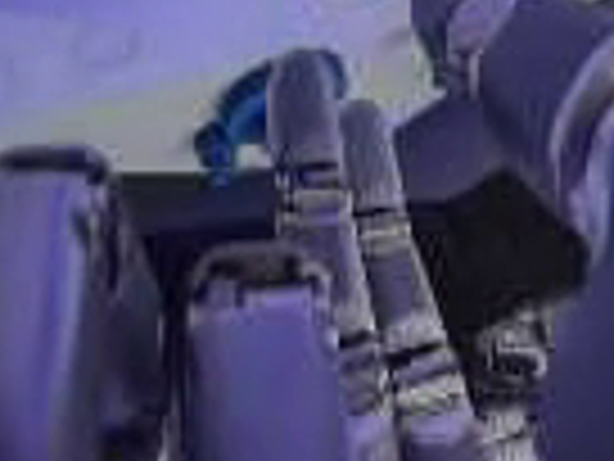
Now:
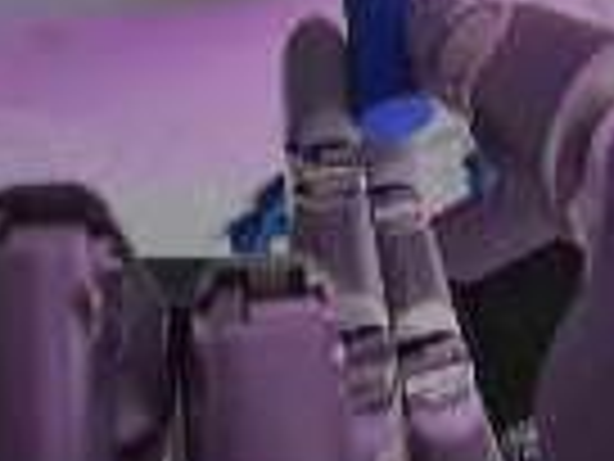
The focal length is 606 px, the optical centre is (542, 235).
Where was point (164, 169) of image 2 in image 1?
[125, 67]
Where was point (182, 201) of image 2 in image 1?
[147, 104]
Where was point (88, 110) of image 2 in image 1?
[48, 12]
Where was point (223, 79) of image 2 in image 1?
out of view
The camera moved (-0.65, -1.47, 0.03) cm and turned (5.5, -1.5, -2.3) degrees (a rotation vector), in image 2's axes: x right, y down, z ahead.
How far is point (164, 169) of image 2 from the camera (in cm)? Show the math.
Match in image 1: (125, 67)
Lens distortion: too large to triangulate
Depth ≈ 19.3 cm
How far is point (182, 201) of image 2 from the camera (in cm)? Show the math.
Match in image 1: (147, 104)
Lens distortion: too large to triangulate
Depth ≈ 22.3 cm
